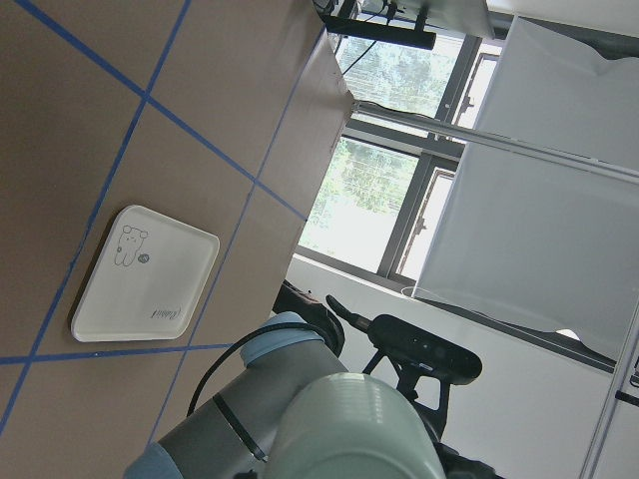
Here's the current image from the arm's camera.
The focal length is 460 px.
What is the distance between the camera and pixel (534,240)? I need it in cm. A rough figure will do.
236 cm
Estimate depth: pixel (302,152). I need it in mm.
1212 mm
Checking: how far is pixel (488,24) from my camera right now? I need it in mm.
1073 mm
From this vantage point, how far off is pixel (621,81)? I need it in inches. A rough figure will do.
96 in
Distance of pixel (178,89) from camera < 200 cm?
yes
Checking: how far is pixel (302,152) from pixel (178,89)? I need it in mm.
522 mm
